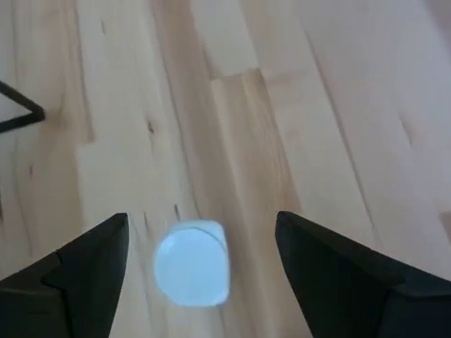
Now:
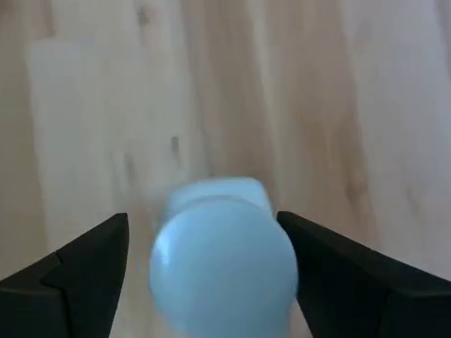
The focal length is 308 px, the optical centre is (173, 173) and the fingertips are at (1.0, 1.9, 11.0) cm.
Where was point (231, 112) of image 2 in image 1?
[211, 184]
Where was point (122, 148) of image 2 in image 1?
[141, 208]
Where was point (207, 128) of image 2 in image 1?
[196, 195]
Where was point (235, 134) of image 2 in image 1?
[214, 198]
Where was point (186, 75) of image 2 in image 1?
[180, 162]
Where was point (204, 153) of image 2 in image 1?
[195, 212]
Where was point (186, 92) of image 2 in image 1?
[180, 173]
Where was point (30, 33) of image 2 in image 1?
[77, 140]
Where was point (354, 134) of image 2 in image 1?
[293, 197]
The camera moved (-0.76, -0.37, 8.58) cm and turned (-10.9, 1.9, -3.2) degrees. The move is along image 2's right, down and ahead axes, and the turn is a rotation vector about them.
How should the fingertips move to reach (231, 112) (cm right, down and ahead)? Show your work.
Match in image 1: (211, 184)
Lens distortion: small
Corrected for the turn = (211, 184) rotated by (10.9, -1.9, 3.2) degrees = (202, 127)
Parallax in x = 202 - 231 = -29 px
Pixels from centre = 202 - 173 = 29 px
Depth = (focal length * move right - pixels from centre * move ahead) / parallax = (308 * (-0.76) - 29 * 8.58) / (-29) = (-234.08 - 248.82) / (-29) = -482.9 / (-29) = 16.7 cm
Right of the camera = (x - centre x) * depth / focal length = (231 - 173) * 16.7 / 308 = 3.1 cm
Down from the camera = (y - centre y) * depth / focal length = (112 - 173) * 16.7 / 308 = -3.3 cm
Offset = (right, down, depth) - fingertips = (3.1, -3.3, 16.7) - (1.0, 1.9, 11.0) = (2.1, -5.2, 5.7) cm
Between the fingers? no
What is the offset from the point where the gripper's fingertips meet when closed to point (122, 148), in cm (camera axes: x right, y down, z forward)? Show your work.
Match in image 1: (141, 208)
Lens distortion: small
Corrected for the turn = (141, 208) rotated by (10.9, -1.9, 3.2) degrees = (130, 147)
Parallax in x = 130 - 122 = 8 px, too small to triangulate
Depth ≈ 17.1 cm
Right of the camera = (x - centre x) * depth / focal length = (122 - 173) * 17.1 / 308 = -2.8 cm
Down from the camera = (y - centre y) * depth / focal length = (148 - 173) * 17.1 / 308 = -1.4 cm
Offset = (right, down, depth) - fingertips = (-2.8, -1.4, 17.1) - (1.0, 1.9, 11.0) = (-3.8, -3.3, 6.1) cm
Between the fingers? no
